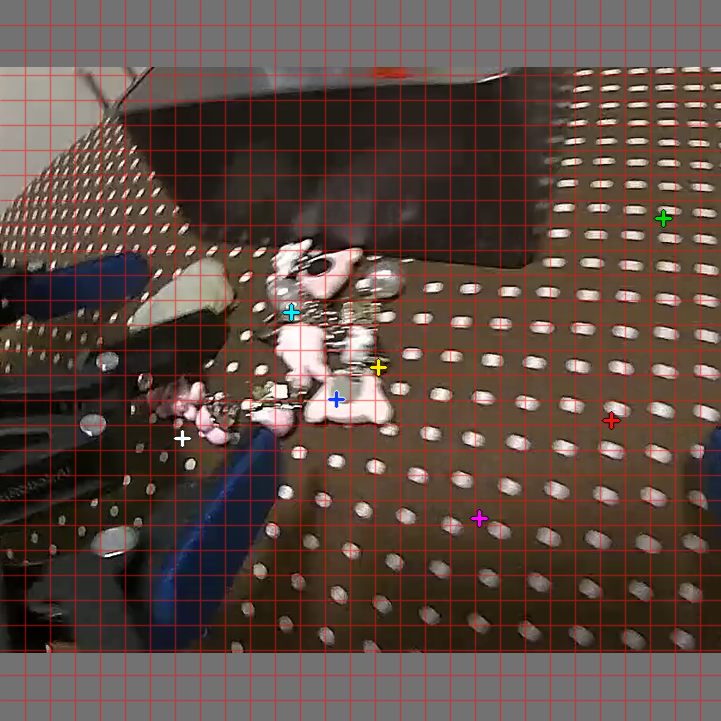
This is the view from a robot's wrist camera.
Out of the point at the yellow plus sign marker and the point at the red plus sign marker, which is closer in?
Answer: point at the red plus sign marker
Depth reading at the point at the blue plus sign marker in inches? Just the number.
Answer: 6.1
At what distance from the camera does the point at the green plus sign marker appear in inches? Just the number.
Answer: 6.1
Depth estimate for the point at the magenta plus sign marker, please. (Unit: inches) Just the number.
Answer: 5.2
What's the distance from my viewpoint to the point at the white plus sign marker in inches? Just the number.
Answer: 6.8
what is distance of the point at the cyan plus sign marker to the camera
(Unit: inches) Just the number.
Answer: 6.9
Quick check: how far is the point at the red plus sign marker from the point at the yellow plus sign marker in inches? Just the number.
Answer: 2.6
